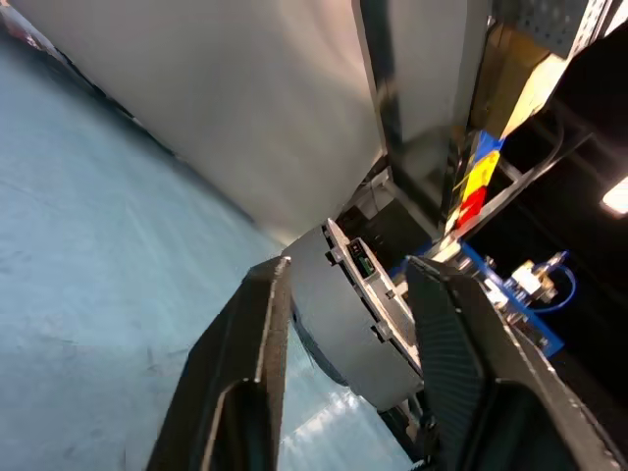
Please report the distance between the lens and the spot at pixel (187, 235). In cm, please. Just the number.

43.6

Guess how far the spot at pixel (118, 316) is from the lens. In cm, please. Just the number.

22.8

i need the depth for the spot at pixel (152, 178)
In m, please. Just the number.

0.456

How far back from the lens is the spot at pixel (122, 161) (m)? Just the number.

0.410

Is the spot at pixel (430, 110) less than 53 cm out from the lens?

No.

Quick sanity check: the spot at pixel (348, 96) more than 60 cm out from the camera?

Yes.

